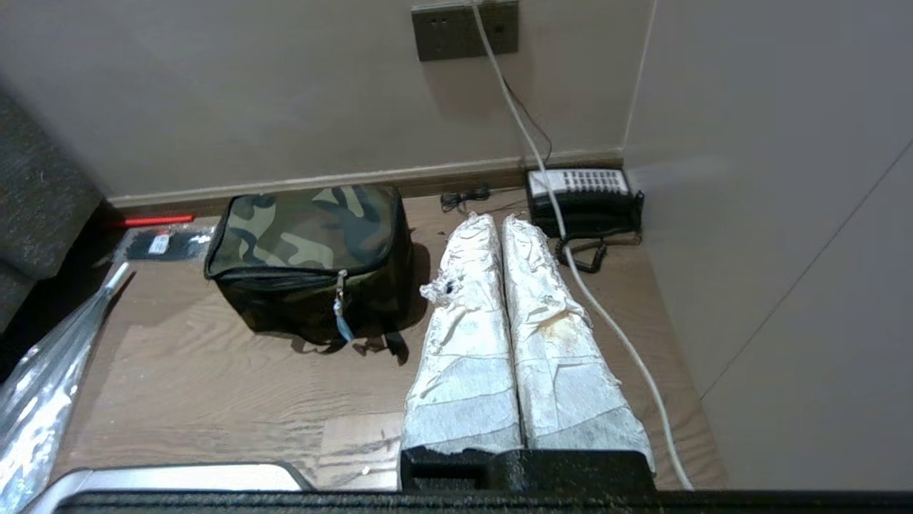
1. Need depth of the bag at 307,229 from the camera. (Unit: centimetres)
roughly 76.4 cm
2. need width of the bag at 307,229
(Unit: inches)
roughly 13.2 in
